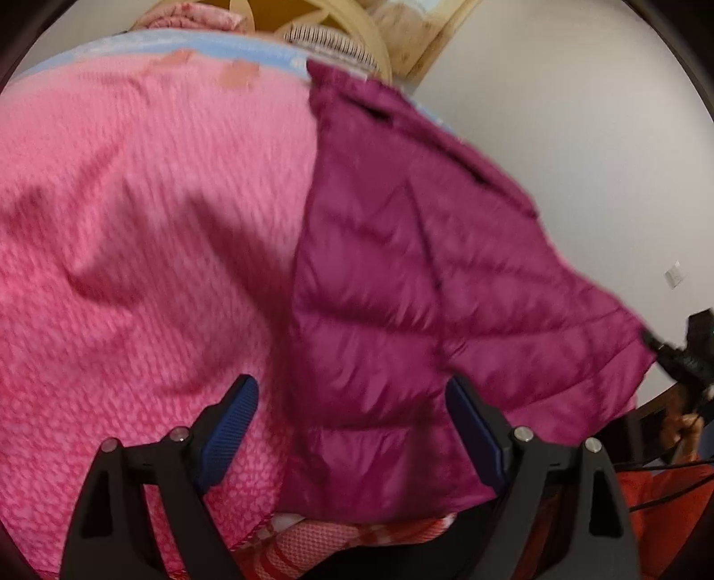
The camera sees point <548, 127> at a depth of 107 centimetres.
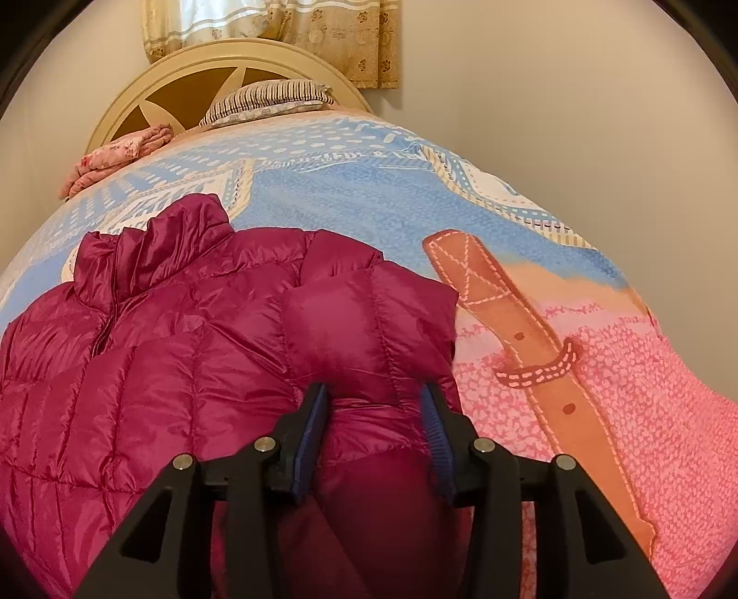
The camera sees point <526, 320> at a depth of 16 centimetres.
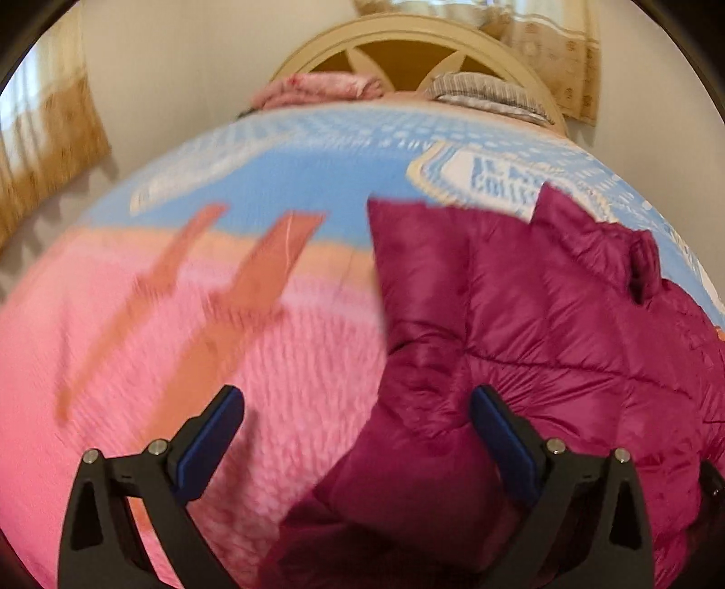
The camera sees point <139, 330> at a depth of 15 centimetres.
